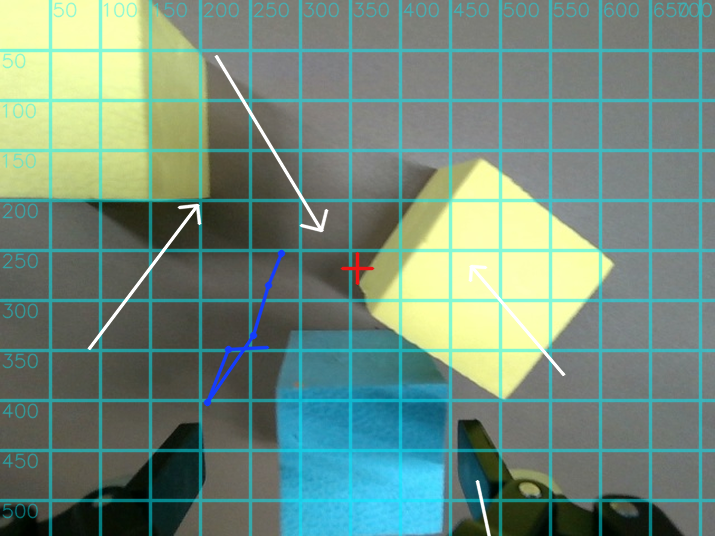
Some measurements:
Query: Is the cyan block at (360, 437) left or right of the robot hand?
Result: right
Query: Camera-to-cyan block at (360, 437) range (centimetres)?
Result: 14.5
